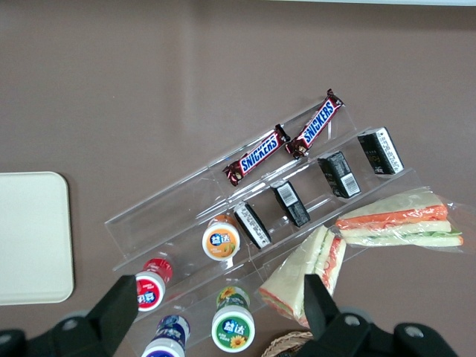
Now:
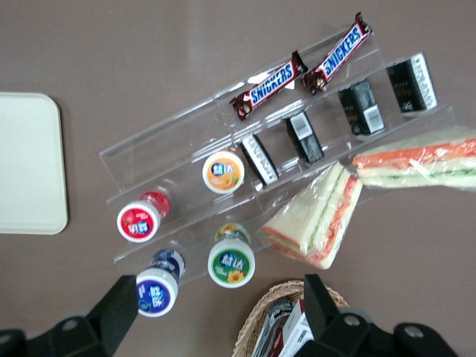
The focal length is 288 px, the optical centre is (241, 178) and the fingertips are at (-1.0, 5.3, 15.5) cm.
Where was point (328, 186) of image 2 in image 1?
[315, 250]
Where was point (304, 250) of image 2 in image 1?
[297, 314]
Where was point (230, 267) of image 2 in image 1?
[232, 332]
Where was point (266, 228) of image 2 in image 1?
[263, 290]
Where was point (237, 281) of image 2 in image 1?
[239, 345]
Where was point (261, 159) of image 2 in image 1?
[254, 226]
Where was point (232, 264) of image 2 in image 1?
[234, 330]
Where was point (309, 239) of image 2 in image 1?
[300, 304]
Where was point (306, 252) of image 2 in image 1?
[299, 316]
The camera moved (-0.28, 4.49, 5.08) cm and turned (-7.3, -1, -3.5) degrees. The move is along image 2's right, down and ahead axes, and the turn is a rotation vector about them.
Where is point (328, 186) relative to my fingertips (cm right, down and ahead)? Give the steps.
Match in image 1: (315, 250)
Lens distortion: small
With the camera's turn undone = (315, 250) rotated by (7.3, 1, 3.5) degrees = (315, 217)
Disparity in y = 217 - 186 = 31 px
Pixels from centre = 217 - 178 = 39 px
Depth = (focal length * move down - pixels from centre * move ahead) / disparity = (288 * 4.49 - 39 * 5.08) / 31 = (1293.12 - 198.12) / 31 = 1095 / 31 = 35.3 cm
Right of the camera = (x - centre x) * depth / focal length = (328 - 241) * 35.3 / 288 = 10.7 cm
Down from the camera = (y - centre y) * depth / focal length = (186 - 178) * 35.3 / 288 = 1.0 cm
Offset = (right, down, depth) - fingertips = (10.7, 1.0, 35.3) - (-1.0, 5.3, 15.5) = (11.7, -4.3, 19.8) cm
Would the fingertips close on that exact spot? no
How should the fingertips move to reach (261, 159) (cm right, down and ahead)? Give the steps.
Match in image 1: (254, 226)
Lens distortion: small
With the camera's turn undone = (254, 226) rotated by (7.3, 1, 3.5) degrees = (257, 190)
Disparity in y = 190 - 159 = 31 px
Pixels from centre = 190 - 178 = 12 px
Depth = (focal length * move down - pixels from centre * move ahead) / disparity = (288 * 4.49 - 12 * 5.08) / 31 = (1293.12 - 60.96) / 31 = 1232.16 / 31 = 39.7 cm
Right of the camera = (x - centre x) * depth / focal length = (261 - 241) * 39.7 / 288 = 2.8 cm
Down from the camera = (y - centre y) * depth / focal length = (159 - 178) * 39.7 / 288 = -2.6 cm
Offset = (right, down, depth) - fingertips = (2.8, -2.6, 39.7) - (-1.0, 5.3, 15.5) = (3.8, -7.9, 24.2) cm
Would the fingertips close on that exact spot? no
